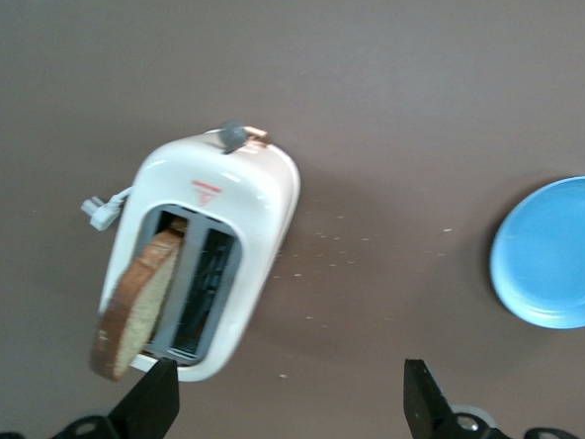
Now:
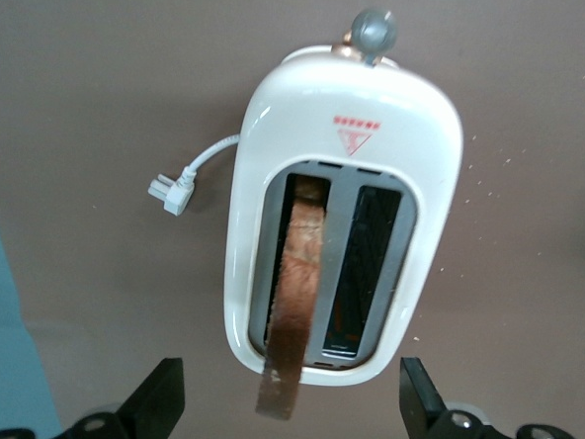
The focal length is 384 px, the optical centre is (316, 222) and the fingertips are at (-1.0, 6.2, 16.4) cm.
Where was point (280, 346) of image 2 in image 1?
[109, 314]
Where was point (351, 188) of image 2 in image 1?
[201, 228]
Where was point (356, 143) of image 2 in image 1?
[205, 199]
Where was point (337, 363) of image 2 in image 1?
[179, 360]
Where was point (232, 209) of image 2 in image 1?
[120, 227]
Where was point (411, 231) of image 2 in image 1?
[237, 266]
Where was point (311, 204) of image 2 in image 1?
[175, 234]
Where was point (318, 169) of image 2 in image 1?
[181, 211]
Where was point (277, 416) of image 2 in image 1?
[103, 372]
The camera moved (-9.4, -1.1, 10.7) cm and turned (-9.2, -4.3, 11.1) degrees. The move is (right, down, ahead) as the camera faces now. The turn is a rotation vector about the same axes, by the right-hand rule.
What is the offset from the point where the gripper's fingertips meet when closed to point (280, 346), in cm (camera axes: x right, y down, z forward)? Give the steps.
In image 1: (109, 314)
Lens distortion: small
Without the rotation = (109, 314) rotated by (9.2, 4.3, -11.1) degrees = (165, 282)
Parallax in x = 165 - 280 = -115 px
Pixels from centre = 165 - 316 = -151 px
Depth = (focal length * move right - pixels from centre * move ahead) / parallax = (384 * (-9.4) - (-151) * 10.7) / (-115) = (-3609.6 - (-1615.7)) / (-115) = -1993.9 / (-115) = 17.3 cm
Right of the camera = (x - centre x) * depth / focal length = (280 - 316) * 17.3 / 384 = -1.6 cm
Down from the camera = (y - centre y) * depth / focal length = (346 - 222) * 17.3 / 384 = 5.6 cm
Offset = (right, down, depth) - fingertips = (-1.6, 5.6, 17.3) - (-1.0, 6.2, 16.4) = (-0.6, -0.6, 0.9) cm
Between the fingers? maybe
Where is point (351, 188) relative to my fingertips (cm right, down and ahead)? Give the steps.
In image 1: (201, 228)
Lens distortion: small
Without the rotation = (201, 228) rotated by (9.2, 4.3, -11.1) degrees = (228, 186)
Parallax in x = 228 - 351 = -123 px
Pixels from centre = 228 - 316 = -88 px
Depth = (focal length * move right - pixels from centre * move ahead) / parallax = (384 * (-9.4) - (-88) * 10.7) / (-123) = (-3609.6 - (-941.6)) / (-123) = -2668 / (-123) = 21.7 cm
Right of the camera = (x - centre x) * depth / focal length = (351 - 316) * 21.7 / 384 = 2.0 cm
Down from the camera = (y - centre y) * depth / focal length = (188 - 222) * 21.7 / 384 = -1.9 cm
Offset = (right, down, depth) - fingertips = (2.0, -1.9, 21.7) - (-1.0, 6.2, 16.4) = (3.0, -8.1, 5.3) cm
Between the fingers? no
